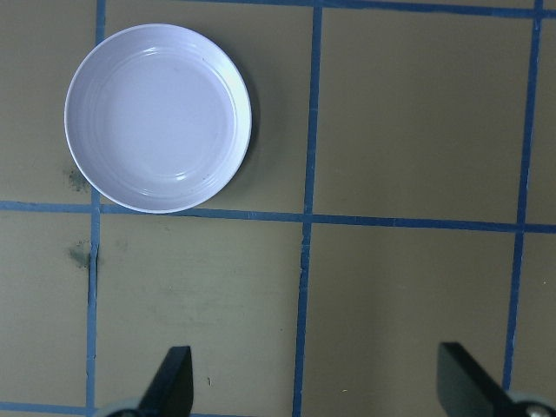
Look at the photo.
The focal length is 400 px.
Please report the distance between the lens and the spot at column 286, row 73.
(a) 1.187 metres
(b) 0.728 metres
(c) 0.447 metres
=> (c)
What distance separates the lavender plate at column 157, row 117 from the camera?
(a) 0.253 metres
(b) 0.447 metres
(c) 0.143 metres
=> (b)
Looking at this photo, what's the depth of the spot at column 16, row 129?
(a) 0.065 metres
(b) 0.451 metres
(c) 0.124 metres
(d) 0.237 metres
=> (b)
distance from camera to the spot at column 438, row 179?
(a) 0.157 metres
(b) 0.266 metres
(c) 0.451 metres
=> (c)
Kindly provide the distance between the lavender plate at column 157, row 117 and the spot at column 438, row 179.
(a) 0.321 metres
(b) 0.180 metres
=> (a)
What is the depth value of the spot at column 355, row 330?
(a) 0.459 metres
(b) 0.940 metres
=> (a)
